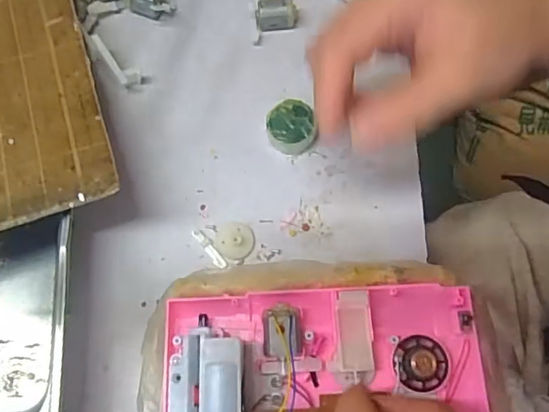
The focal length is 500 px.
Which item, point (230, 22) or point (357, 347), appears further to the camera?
point (230, 22)

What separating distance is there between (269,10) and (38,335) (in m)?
0.262

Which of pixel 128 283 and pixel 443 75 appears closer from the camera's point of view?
pixel 443 75

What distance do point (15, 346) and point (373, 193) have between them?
0.237 meters

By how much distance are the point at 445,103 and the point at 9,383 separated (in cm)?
27.9

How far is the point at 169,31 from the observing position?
1.227ft

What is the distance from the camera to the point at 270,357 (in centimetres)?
26.1

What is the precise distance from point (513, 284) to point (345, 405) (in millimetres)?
209

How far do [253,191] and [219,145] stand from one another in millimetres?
41

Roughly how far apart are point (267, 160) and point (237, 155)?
0.068 ft

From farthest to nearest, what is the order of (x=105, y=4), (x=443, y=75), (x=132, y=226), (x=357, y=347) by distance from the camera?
(x=105, y=4), (x=132, y=226), (x=357, y=347), (x=443, y=75)

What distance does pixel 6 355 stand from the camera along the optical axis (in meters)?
0.294

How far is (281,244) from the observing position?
0.323 metres

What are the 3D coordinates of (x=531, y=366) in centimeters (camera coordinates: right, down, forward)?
(17.6, 11.0, 34.7)

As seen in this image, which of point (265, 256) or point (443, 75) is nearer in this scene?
point (443, 75)

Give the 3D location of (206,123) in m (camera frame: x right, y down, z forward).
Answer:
(-0.047, -0.058, 0.352)

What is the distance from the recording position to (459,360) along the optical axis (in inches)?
10.37

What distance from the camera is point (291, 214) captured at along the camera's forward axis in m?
0.328

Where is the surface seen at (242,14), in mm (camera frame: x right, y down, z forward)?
(-24, -142, 374)

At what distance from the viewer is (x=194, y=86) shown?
0.360 meters

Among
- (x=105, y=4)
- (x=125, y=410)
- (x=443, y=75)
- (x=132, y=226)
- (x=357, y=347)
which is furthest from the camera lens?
(x=105, y=4)

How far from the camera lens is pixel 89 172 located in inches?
11.01

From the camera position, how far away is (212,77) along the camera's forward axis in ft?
1.189
